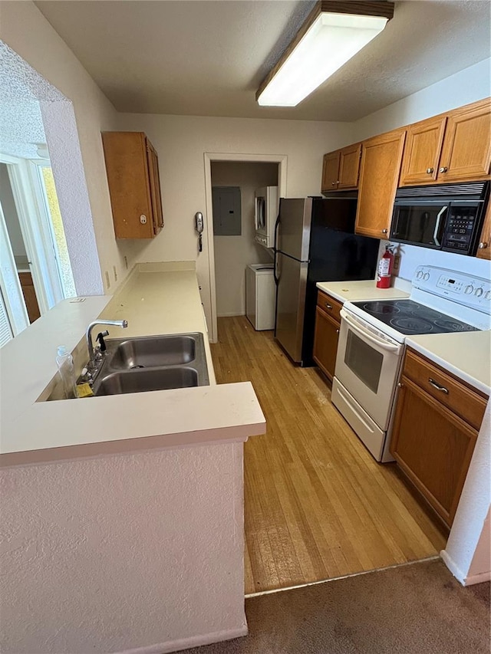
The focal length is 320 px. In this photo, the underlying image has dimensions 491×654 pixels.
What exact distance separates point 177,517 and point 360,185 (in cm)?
270

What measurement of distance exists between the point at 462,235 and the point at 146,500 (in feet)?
6.25

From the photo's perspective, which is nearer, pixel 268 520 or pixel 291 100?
pixel 268 520

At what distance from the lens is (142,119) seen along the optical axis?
2994 millimetres

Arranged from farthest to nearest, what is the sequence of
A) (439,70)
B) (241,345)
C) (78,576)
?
1. (241,345)
2. (439,70)
3. (78,576)

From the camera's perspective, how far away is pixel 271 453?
7.00ft

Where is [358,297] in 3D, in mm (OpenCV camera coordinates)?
(886, -234, 2475)

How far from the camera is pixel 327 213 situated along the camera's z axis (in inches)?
109

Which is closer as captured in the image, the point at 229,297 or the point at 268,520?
the point at 268,520

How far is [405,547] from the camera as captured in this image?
1.54 m

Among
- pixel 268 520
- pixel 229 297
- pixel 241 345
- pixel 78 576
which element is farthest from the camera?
pixel 229 297

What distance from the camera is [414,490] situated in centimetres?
185

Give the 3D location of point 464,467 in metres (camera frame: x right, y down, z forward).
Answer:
(0.96, 0.62, 1.39)

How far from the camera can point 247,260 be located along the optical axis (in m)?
4.59

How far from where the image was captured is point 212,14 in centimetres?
140

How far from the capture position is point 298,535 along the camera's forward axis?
1.59m

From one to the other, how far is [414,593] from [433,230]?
1.83 meters

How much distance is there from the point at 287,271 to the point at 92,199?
1.96 metres

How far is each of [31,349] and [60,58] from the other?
1424mm

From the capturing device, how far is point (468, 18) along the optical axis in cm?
142

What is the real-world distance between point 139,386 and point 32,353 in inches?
17.8

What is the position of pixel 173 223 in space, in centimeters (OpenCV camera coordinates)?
(-76, -110, 336)

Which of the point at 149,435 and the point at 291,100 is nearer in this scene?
the point at 149,435
